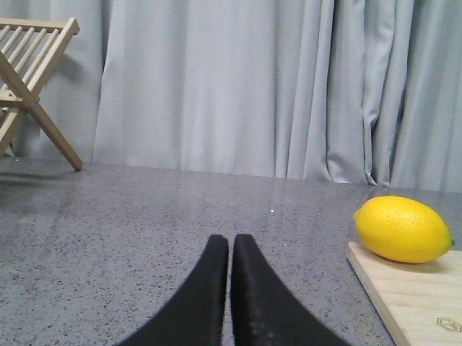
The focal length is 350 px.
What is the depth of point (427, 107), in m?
0.690
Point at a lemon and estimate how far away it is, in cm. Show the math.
Position in the image: (403, 228)
Opposite edges: (399, 262), (408, 198)
Size in the image = sqrt((408 - 399)**2 + (262 - 198)**2) = 65 px
Real size ~ 6.4 cm
Distance = focal length * real size / size in the image = 350 * 6.4 / 65 = 34.5 cm
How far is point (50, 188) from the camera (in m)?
0.565
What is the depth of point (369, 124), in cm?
67.4
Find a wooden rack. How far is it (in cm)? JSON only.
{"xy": [32, 80], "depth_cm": 53.5}
